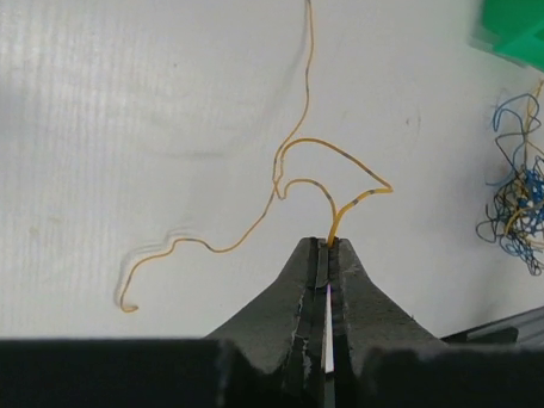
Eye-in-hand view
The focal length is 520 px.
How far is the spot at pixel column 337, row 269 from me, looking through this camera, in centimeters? 11.3
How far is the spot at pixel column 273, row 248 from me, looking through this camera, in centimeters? 38.1
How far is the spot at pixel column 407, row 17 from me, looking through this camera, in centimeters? 39.5
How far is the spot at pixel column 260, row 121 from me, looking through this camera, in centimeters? 34.1
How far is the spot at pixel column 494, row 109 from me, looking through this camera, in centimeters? 50.9
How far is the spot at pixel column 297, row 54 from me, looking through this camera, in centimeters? 34.3
